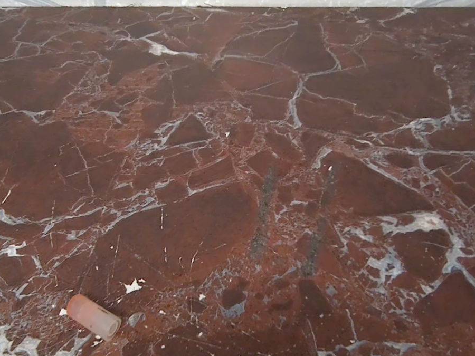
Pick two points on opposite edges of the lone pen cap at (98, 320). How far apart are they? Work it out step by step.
Physical size ≈ 3.8 cm
Edges: (68, 301), (116, 332)
Size in the image = √((116 − 68)² + (332 − 301)²) = 57 px
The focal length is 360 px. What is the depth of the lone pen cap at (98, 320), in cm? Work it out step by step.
Depth = focal length × physical size / size in the image = 360 × 3.8 / 57 = 24.0 cm
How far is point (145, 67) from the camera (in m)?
0.423
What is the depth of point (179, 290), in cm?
26.1
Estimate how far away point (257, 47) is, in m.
0.439
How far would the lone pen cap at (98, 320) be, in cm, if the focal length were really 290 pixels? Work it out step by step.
Depth = focal length × physical size / size in the image = 290 × 3.8 / 57 = 19.3 cm
